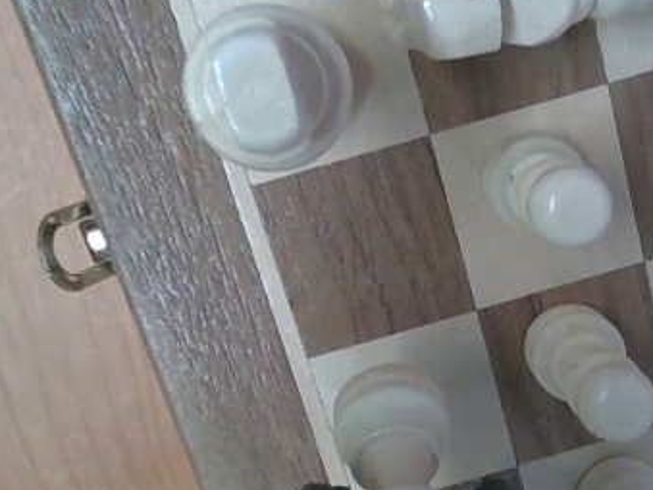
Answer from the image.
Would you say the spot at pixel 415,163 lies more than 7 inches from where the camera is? No.
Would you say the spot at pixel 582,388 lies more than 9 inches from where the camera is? No.
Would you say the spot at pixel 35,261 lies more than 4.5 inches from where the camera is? Yes.
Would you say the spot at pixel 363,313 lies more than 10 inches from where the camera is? No.
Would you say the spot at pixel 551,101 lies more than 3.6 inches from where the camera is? Yes.
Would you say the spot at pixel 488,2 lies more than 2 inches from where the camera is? Yes.
